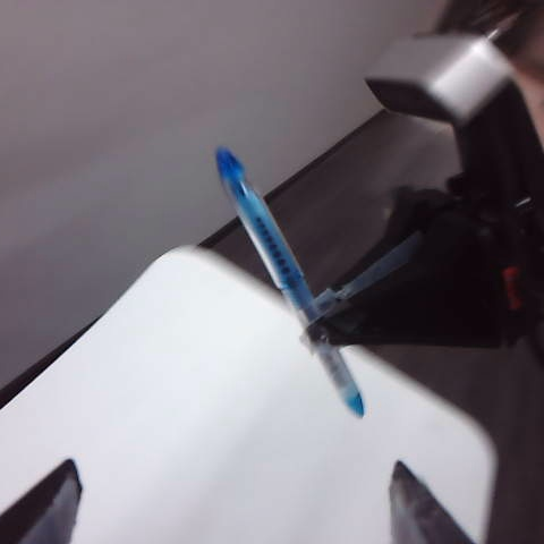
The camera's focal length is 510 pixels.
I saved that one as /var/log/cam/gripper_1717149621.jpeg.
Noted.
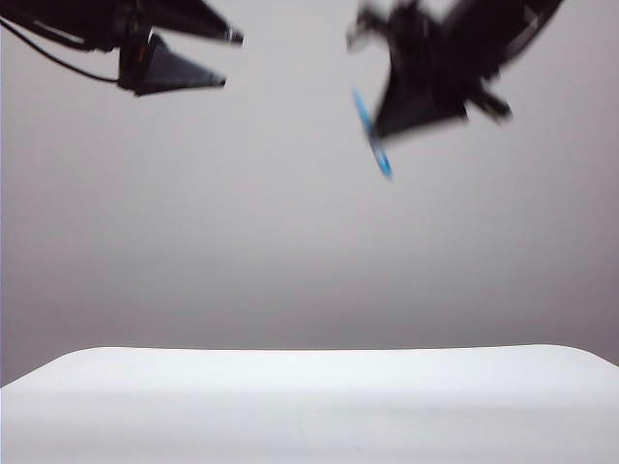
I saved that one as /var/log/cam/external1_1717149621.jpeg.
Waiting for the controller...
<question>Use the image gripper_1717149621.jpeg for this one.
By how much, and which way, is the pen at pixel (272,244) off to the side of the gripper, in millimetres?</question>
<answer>4 right</answer>
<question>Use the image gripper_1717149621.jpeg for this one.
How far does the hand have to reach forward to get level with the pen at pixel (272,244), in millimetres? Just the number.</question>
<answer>120</answer>
